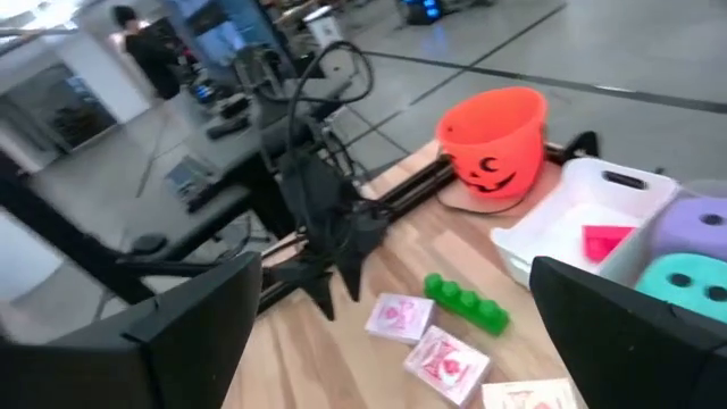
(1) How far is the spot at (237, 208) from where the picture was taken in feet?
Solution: about 3.3 feet
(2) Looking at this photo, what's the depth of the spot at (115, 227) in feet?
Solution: about 11.2 feet
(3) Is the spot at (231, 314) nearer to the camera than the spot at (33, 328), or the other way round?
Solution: the spot at (231, 314)
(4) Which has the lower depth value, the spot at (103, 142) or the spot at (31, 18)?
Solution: the spot at (31, 18)
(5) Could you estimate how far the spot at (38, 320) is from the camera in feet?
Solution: about 9.9 feet
